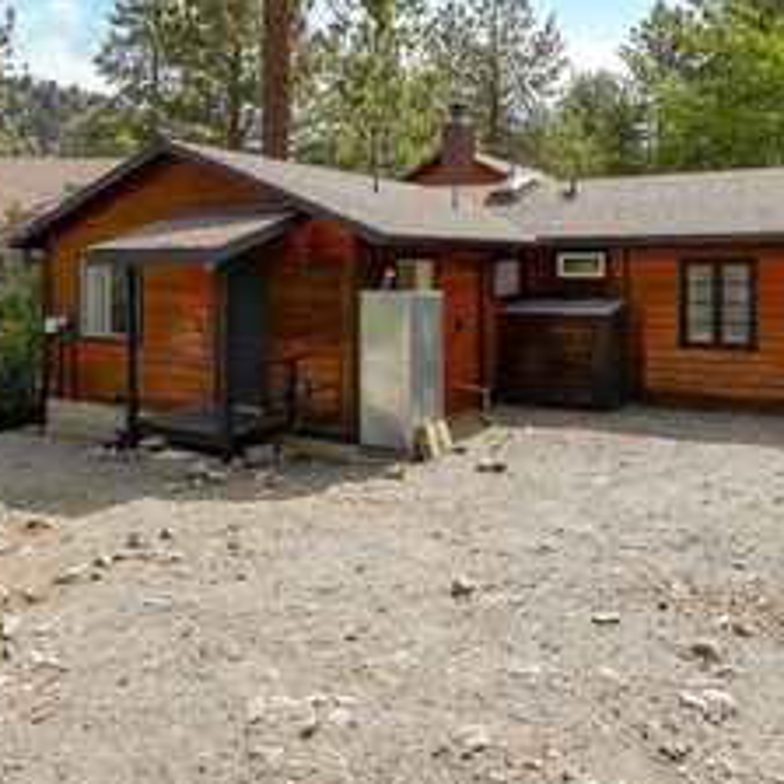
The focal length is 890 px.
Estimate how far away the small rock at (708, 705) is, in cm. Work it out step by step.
Opposite edges: (682, 688), (734, 712)
Physical size ≈ 25.5 cm
Size in pixels = sqrt((734 - 682)^2 + (712 - 688)^2) = 57 px
Depth = focal length * physical size / size in pixels = 890 * 25.5 / 57 = 398.2 cm
